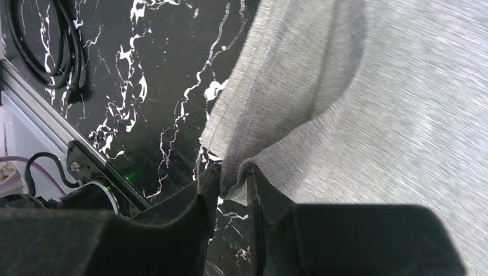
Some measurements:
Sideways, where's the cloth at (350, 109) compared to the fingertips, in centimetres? 7.9 centimetres right.
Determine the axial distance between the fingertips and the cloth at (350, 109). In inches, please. 1.5 inches.
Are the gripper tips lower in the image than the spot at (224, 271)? No.
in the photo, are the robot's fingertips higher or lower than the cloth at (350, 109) Lower.
